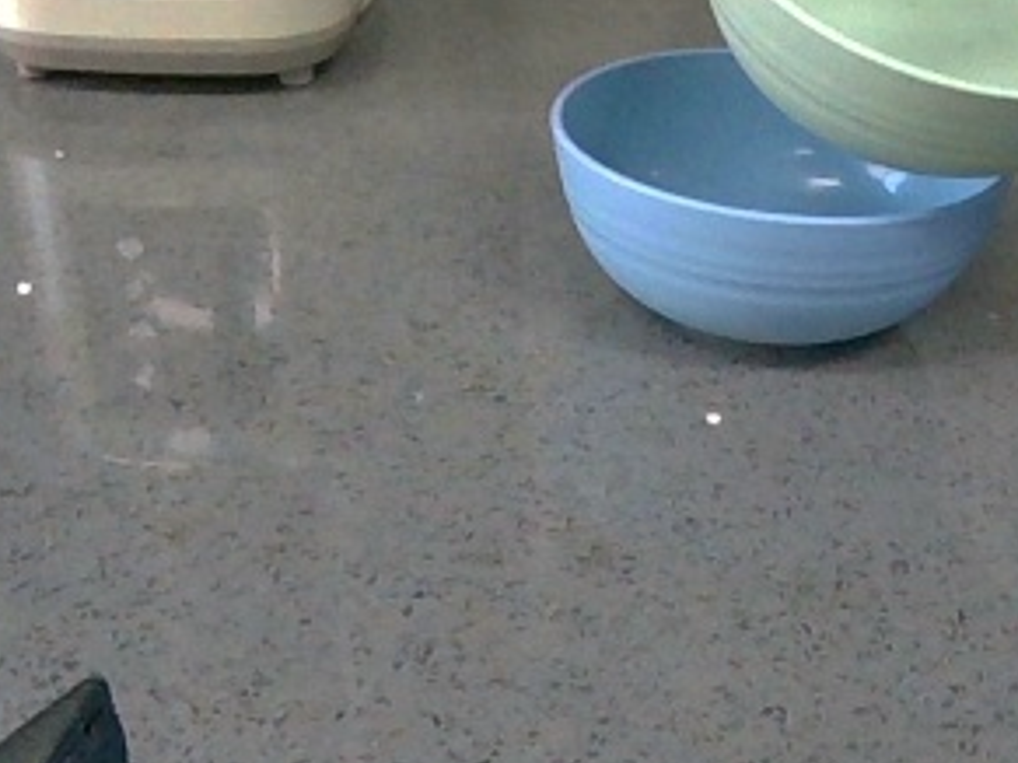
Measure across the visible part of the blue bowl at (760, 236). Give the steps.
True size: about 12.1 cm
Edge pixels: (550, 119), (937, 293)
Size in the image = sqrt((937 - 550)^2 + (293 - 119)^2) = 424 px
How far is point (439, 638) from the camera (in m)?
0.299
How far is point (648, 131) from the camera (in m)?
0.449
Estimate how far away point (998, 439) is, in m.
0.377
